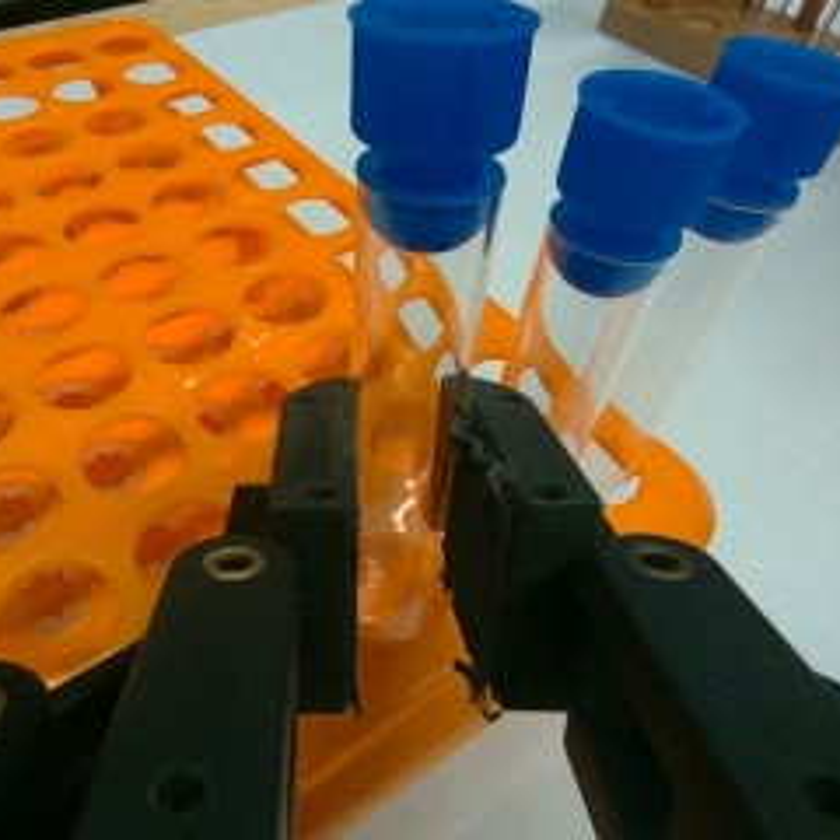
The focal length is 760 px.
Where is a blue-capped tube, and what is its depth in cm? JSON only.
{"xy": [656, 127], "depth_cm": 7.1}
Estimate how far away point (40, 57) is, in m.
0.238
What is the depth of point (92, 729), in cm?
6.4
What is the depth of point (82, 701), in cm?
6.5
